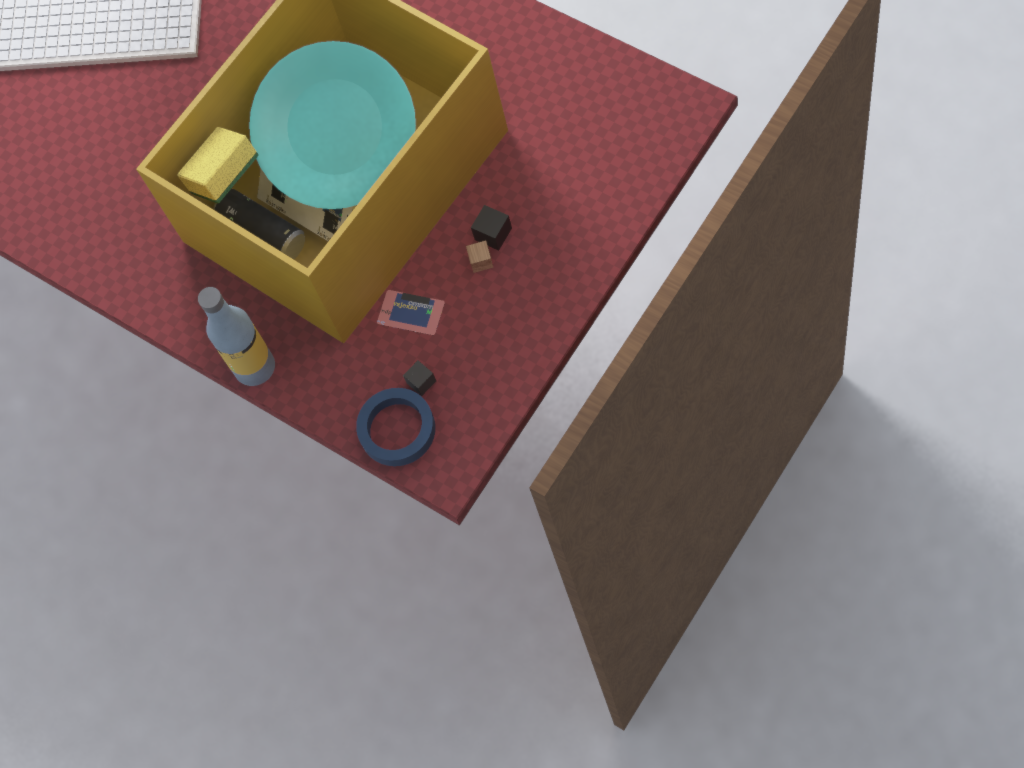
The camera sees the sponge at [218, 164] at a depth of 2.5m.
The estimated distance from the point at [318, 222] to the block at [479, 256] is 0.2m.
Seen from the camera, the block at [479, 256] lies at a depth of 2.6m.
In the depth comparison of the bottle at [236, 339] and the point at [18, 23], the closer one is the bottle at [236, 339].
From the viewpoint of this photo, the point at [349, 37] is 2.8m away.
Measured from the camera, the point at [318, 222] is 2.6m away.
